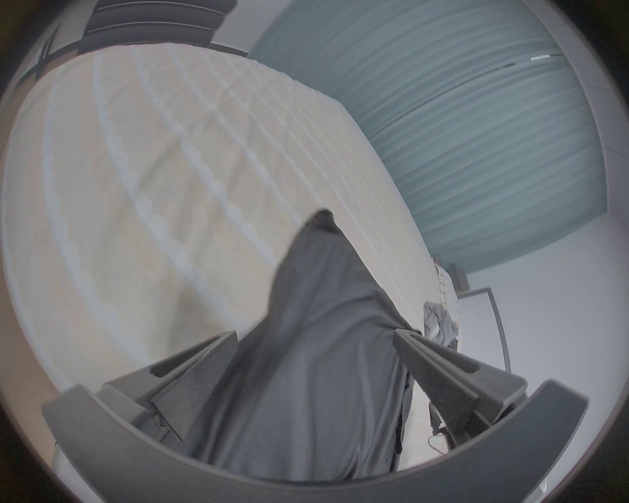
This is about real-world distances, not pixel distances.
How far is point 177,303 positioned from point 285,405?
0.143 meters

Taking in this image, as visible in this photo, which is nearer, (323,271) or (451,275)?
(323,271)

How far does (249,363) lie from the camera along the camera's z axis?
126mm

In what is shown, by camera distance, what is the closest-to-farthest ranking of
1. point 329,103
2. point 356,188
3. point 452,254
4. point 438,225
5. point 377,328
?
point 377,328, point 356,188, point 329,103, point 438,225, point 452,254

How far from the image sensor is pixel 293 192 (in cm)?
25.2

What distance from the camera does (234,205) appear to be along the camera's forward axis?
0.574 feet

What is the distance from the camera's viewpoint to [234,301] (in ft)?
0.479

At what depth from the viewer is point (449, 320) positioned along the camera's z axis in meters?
0.556

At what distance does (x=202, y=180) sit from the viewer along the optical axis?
15.4 centimetres

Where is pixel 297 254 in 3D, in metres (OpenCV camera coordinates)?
(-0.020, 0.004, 0.209)

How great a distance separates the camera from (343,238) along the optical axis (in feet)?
0.981

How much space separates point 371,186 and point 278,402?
0.637 m

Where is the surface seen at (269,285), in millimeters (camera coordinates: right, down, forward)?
(-48, 36, 177)

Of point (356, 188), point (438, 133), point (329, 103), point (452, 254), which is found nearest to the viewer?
point (356, 188)

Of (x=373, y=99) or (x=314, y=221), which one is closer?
(x=314, y=221)

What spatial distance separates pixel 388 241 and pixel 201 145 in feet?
1.655

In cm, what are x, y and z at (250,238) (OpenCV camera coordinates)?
(-6.9, -1.4, 17.9)

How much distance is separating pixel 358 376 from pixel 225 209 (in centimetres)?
29.6

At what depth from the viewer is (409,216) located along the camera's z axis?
104.3cm

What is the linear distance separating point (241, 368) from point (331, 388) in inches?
5.03

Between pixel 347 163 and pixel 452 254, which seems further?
pixel 452 254

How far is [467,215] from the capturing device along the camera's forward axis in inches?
46.36

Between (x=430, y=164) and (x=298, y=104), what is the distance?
1250 mm
